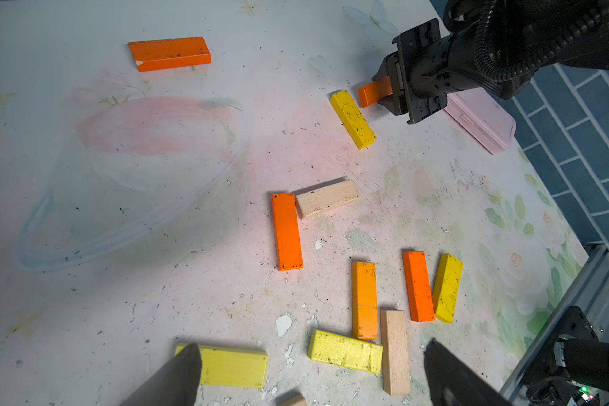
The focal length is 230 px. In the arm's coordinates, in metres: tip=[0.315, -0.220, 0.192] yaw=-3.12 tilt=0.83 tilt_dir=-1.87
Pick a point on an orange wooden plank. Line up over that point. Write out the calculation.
Orange wooden plank: at (284, 210)
Where the gripper would land: (261, 312)
Error right in the image ≈ 0.018 m
Error up in the image ≈ 0.110 m
Image right, in the arm's axes = (cos(yaw), sin(yaw)) = (cos(-3.12), sin(-3.12)) = (-1.000, -0.022)
Image up, in the arm's axes = (-sin(yaw), cos(yaw)) = (0.022, -1.000)
Move = error right * image right + error up * image up = 0.018 * (-1.000, -0.022) + 0.110 * (0.022, -1.000) = (-0.016, -0.110) m
Target = tip + move = (0.315, -0.220) + (-0.016, -0.110) = (0.299, -0.330) m
Length of the move = sqrt((-0.016)^2 + (-0.110)^2) = 0.111 m
Lined up before moving (within 0.02 m)? 0.111 >= 0.02, so no
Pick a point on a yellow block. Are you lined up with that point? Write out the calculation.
Yellow block: at (343, 103)
Where the gripper would land: (261, 312)
Error right in the image ≈ 0.103 m
Error up in the image ≈ 0.277 m
Image right, in the arm's axes = (cos(yaw), sin(yaw)) = (cos(-3.12), sin(-3.12)) = (-1.000, -0.022)
Image up, in the arm's axes = (-sin(yaw), cos(yaw)) = (0.022, -1.000)
Move = error right * image right + error up * image up = 0.103 * (-1.000, -0.022) + 0.277 * (0.022, -1.000) = (-0.097, -0.279) m
Target = tip + move = (0.315, -0.220) + (-0.097, -0.279) = (0.218, -0.499) m
Length of the move = sqrt((-0.097)^2 + (-0.279)^2) = 0.295 m
Lined up (within 0.02 m)? 0.295 >= 0.02, so no
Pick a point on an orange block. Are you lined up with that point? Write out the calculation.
Orange block: at (160, 54)
Where the gripper would land: (261, 312)
Error right in the image ≈ -0.143 m
Error up in the image ≈ 0.284 m
Image right, in the arm's axes = (cos(yaw), sin(yaw)) = (cos(-3.12), sin(-3.12)) = (-1.000, -0.022)
Image up, in the arm's axes = (-sin(yaw), cos(yaw)) = (0.022, -1.000)
Move = error right * image right + error up * image up = -0.143 * (-1.000, -0.022) + 0.284 * (0.022, -1.000) = (0.149, -0.281) m
Target = tip + move = (0.315, -0.220) + (0.149, -0.281) = (0.464, -0.501) m
Length of the move = sqrt(0.149^2 + (-0.281)^2) = 0.318 m
Lined up (within 0.02 m)? 0.318 >= 0.02, so no
